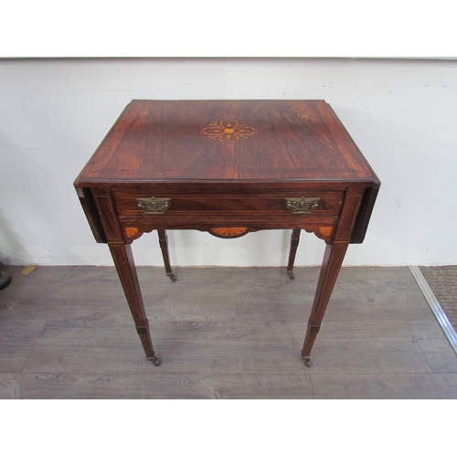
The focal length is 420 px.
the rosewood table at pixel (x=228, y=185) observed depth:
0.82 m
d(the tapered table leg at pixel (x=323, y=294), the drawer front at pixel (x=228, y=204)):
0.36 m
direct distance the brass drawer handle at pixel (x=302, y=205)–the rosewood table at pixel (x=228, y=185):
0.16 m
3D distance between pixel (x=271, y=171) and pixel (x=132, y=67):
0.53 m
the tapered table leg at pixel (x=323, y=294) distance from lens:
1.04 m
camera range to the drawer front:
0.86 m
the brass drawer handle at pixel (x=302, y=205) depth from viewpoint:
0.86 m
